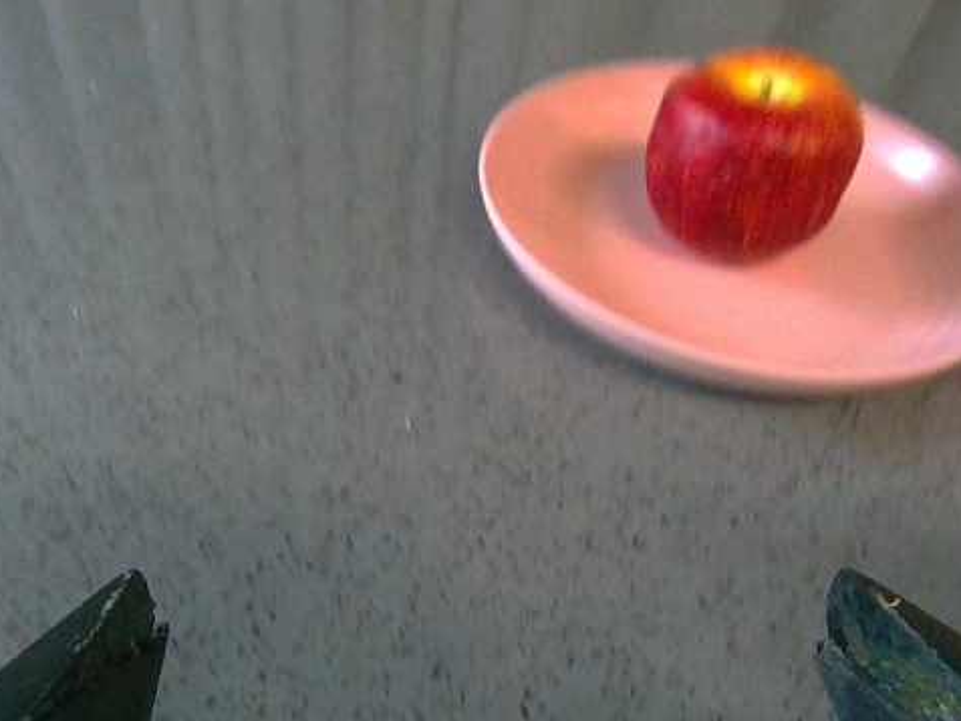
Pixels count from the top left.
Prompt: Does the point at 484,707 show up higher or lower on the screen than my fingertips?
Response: Lower.

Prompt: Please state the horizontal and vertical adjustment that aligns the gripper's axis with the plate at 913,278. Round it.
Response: Right by 18cm; down by 4cm.

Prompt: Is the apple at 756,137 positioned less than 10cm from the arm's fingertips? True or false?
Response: False.

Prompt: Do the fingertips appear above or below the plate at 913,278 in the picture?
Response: Below.

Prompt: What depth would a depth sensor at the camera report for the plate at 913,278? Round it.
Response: 30cm.

